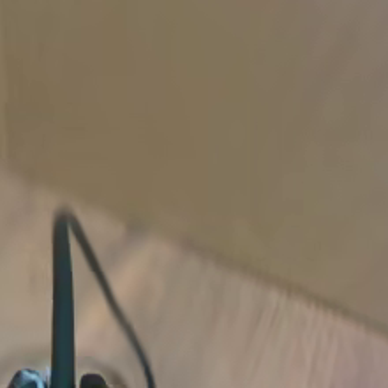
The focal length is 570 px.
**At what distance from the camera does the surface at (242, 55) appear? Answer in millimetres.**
About 432mm.

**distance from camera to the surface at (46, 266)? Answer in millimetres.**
Estimated at 593mm.

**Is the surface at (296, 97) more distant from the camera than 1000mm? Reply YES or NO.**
NO

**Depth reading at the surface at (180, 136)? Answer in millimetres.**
That's 517mm.

